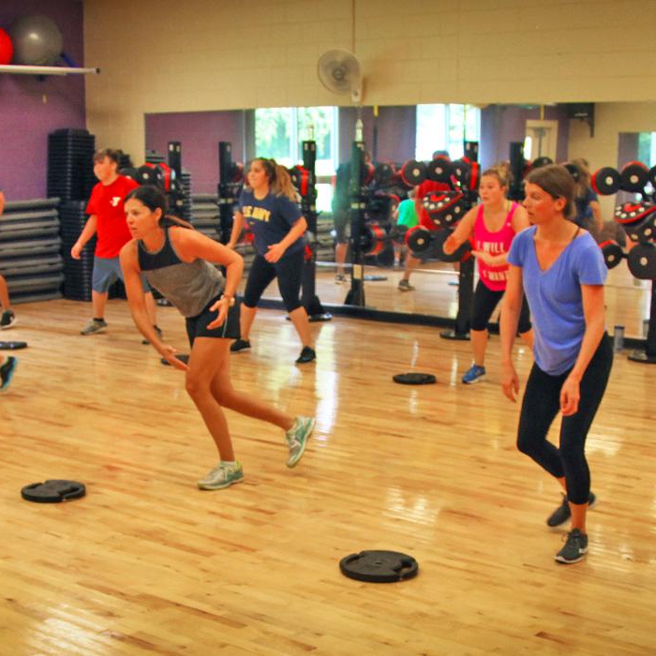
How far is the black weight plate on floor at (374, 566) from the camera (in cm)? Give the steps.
Edges: (338, 566), (419, 566)
Actual size ≈ 27.4 cm
Size in pixels = 419 − 338 = 81 px
Focal length ≈ 1190 px
Depth = focal length × actual size ÷ size in pixels = 1190 × 27.4 ÷ 81 = 402.5 cm
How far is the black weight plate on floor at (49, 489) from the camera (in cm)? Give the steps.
Edges: (19, 491), (87, 491)
Actual size ≈ 27.6 cm
Size in pixels = 87 − 19 = 68 px
Depth = focal length × actual size ÷ size in pixels = 1190 × 27.6 ÷ 68 = 483.0 cm
